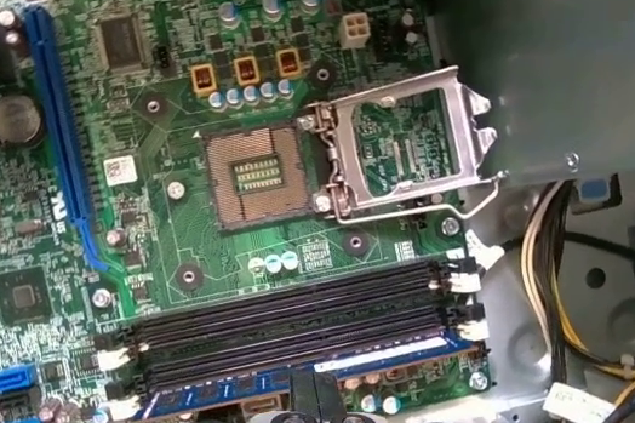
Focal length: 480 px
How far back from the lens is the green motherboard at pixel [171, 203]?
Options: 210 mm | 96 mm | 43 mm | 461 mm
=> 210 mm
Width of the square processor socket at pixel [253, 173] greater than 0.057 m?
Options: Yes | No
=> No
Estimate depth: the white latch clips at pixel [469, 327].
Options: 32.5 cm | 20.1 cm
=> 20.1 cm
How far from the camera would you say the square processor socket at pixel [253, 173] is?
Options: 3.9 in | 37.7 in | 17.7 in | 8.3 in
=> 8.3 in
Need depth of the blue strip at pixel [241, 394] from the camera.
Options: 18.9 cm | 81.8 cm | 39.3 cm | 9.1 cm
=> 18.9 cm
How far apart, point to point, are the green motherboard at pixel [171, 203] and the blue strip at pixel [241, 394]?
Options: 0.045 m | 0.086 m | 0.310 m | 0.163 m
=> 0.086 m
